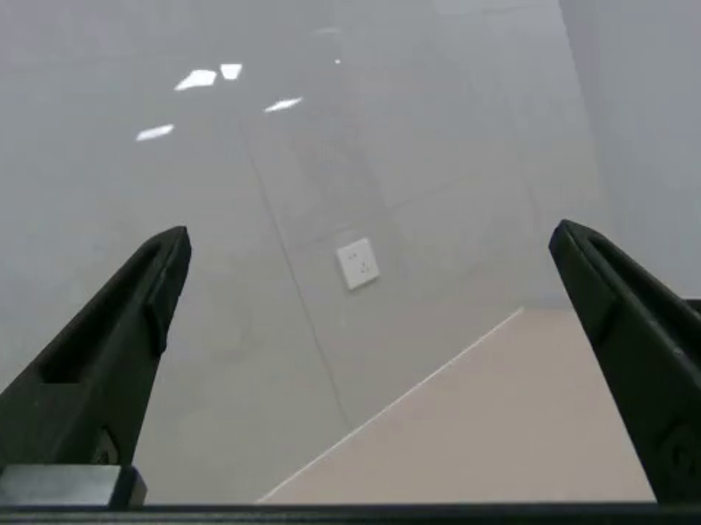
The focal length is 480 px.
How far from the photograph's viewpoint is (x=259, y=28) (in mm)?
824

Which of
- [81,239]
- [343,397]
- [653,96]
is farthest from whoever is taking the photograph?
[653,96]

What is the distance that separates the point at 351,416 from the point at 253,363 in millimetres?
234

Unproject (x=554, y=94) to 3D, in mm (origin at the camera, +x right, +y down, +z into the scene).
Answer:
(591, -490, 1385)

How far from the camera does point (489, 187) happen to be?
1.180 meters

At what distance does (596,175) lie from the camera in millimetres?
1433

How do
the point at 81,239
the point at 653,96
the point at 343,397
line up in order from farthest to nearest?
the point at 653,96
the point at 343,397
the point at 81,239

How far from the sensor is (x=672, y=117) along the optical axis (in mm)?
1259

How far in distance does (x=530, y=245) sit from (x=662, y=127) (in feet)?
1.564

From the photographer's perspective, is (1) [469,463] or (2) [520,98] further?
(2) [520,98]

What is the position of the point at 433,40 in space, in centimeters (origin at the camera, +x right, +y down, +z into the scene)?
(18.7, -50.8, 108.6)

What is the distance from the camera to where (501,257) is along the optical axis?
1196 millimetres

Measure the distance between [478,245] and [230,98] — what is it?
26.16 inches

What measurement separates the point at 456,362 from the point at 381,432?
276 millimetres

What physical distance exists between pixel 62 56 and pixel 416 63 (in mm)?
700

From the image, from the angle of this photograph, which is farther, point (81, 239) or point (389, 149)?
point (389, 149)

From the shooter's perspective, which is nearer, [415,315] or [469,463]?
[469,463]

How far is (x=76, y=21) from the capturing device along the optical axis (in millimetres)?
660

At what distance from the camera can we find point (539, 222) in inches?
51.37

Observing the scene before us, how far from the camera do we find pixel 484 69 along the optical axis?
1190mm

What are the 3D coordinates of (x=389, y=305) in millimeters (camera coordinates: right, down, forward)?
(77, 89, 964)

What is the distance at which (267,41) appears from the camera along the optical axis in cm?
83.3

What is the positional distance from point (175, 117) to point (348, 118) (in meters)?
0.337
